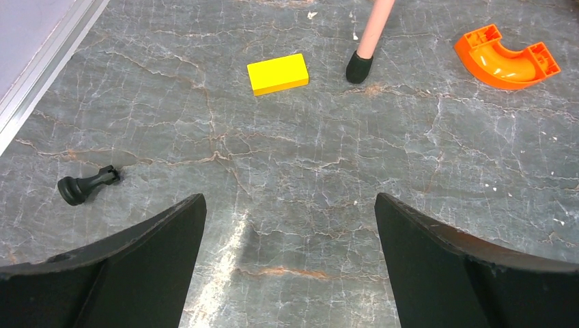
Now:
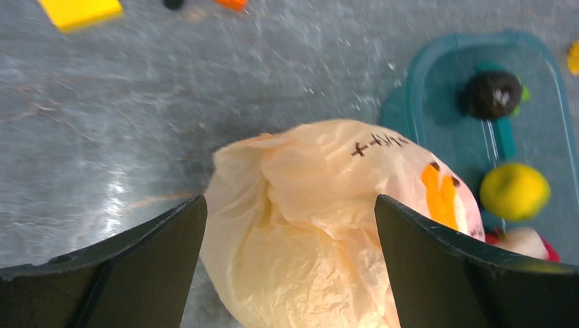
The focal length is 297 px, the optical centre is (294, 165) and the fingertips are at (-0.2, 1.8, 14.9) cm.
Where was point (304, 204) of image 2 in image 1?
out of view
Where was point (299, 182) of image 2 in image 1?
out of view
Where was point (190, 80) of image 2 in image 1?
[354, 153]
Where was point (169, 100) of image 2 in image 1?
[328, 169]
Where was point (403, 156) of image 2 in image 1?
out of view
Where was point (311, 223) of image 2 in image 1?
out of view
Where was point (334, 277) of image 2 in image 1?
out of view
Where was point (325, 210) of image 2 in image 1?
out of view
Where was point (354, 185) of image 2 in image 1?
out of view
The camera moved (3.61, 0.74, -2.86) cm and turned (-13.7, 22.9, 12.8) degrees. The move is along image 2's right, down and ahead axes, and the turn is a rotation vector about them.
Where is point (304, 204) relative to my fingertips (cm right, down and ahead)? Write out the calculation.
Match in image 1: out of view, so can't triangulate
Depth ≈ 16.4 cm
Right of the camera = (x - centre x) × depth / focal length = (304 - 294) × 16.4 / 297 = 0.6 cm
Down from the camera = (y - centre y) × depth / focal length = (204 - 165) × 16.4 / 297 = 2.2 cm
Offset = (right, down, depth) - fingertips = (0.6, 2.2, 16.4) - (-0.2, 1.8, 14.9) = (0.8, 0.4, 1.5) cm
Would closing now pinch that exact spot? maybe
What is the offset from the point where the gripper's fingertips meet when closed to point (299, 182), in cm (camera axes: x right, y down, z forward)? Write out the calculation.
Match in image 1: out of view, so can't triangulate
Depth ≈ 16.5 cm
Right of the camera = (x - centre x) × depth / focal length = (299 - 294) × 16.5 / 297 = 0.3 cm
Down from the camera = (y - centre y) × depth / focal length = (182 - 165) × 16.5 / 297 = 0.9 cm
Offset = (right, down, depth) - fingertips = (0.3, 0.9, 16.5) - (-0.2, 1.8, 14.9) = (0.5, -0.9, 1.6) cm
Would closing now pinch that exact spot? no
